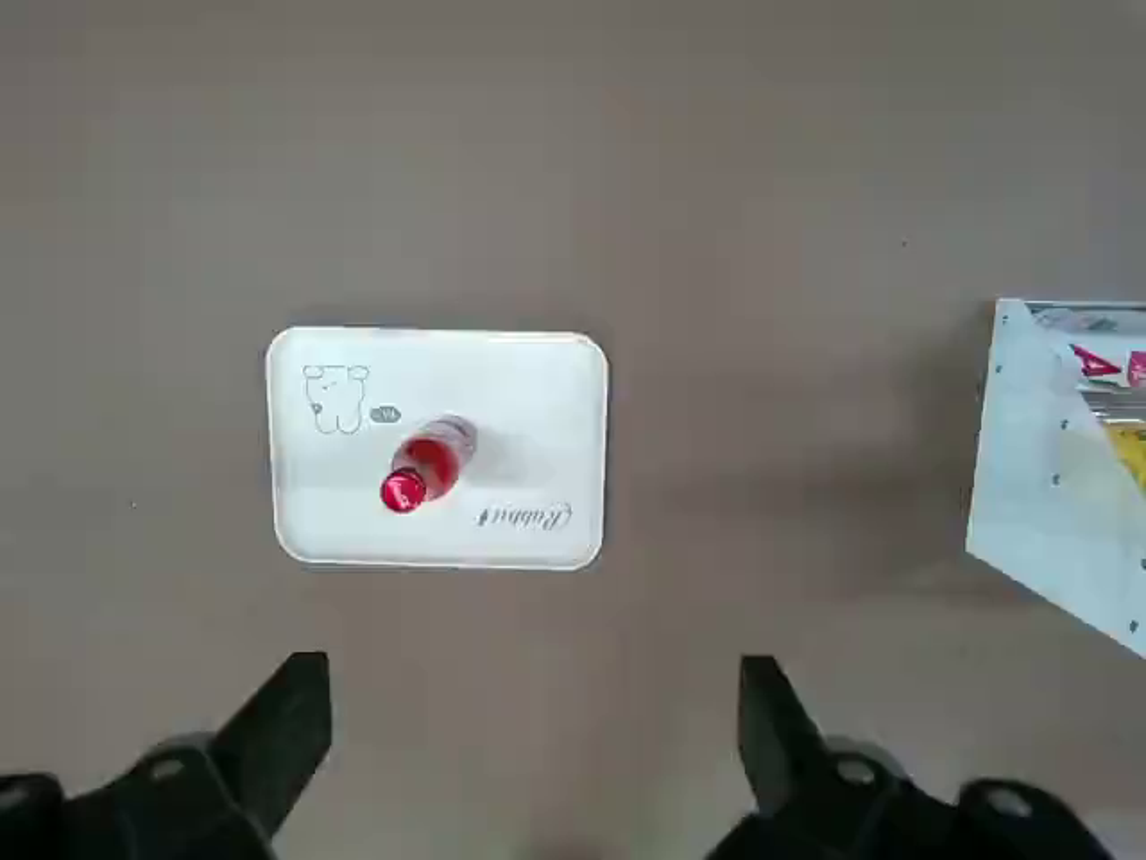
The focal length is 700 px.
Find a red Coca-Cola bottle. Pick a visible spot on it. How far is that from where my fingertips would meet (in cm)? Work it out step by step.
Where the fingertips would meet: pixel (539, 665), depth ≈ 15.6 cm
Red Coca-Cola bottle: pixel (432, 457), depth ≈ 50.6 cm
Forward = object depth − fingertip depth = 50.6 − 15.6 = 35.0 cm
Right of the fingertips ≈ -9.6 cm
Down from the fingertips ≈ -3.8 cm
Straight-line distance = √(forward² + right² + down²) = √(35.0² + (-9.6)² + (-3.8)²) = 36.5 cm
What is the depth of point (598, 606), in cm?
67.0
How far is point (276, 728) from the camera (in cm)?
11.6
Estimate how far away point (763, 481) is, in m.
0.646
